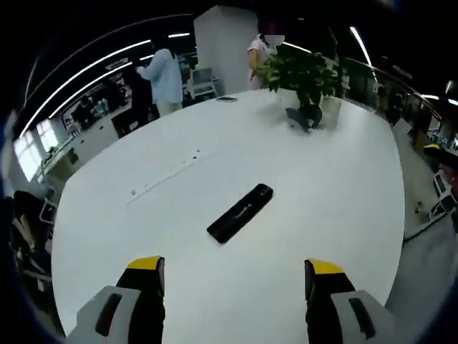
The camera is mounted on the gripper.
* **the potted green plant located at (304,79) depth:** 17.4 in
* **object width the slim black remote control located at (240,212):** 1.6 in
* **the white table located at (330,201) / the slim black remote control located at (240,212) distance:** 7.8 in
